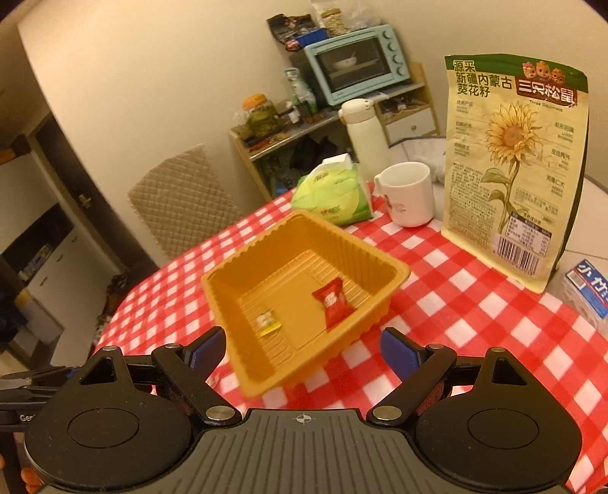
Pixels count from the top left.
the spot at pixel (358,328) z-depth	12.3 inches
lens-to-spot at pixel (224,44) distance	41.3 inches
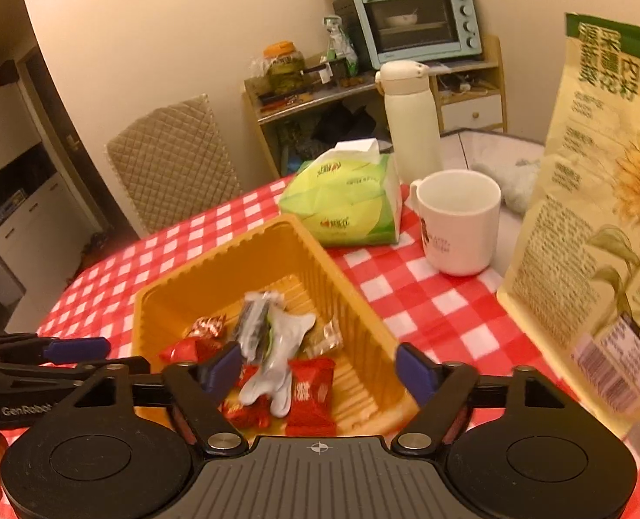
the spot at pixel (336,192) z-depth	14.1 inches
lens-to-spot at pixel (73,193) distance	95.4 inches
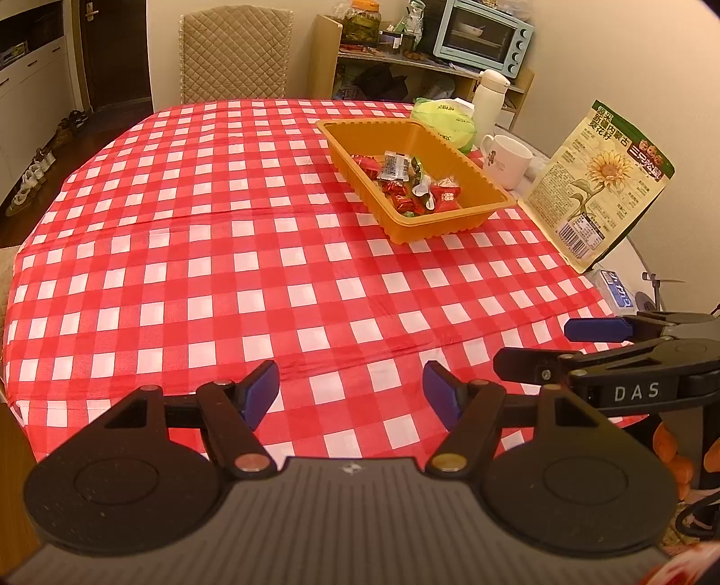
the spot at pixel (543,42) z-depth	39.2 inches
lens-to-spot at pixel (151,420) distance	2.7 inches
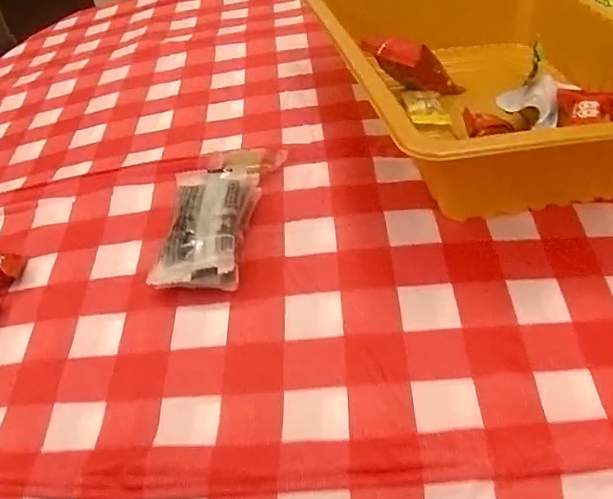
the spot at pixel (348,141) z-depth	15.7 inches
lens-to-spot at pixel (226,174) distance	14.2 inches
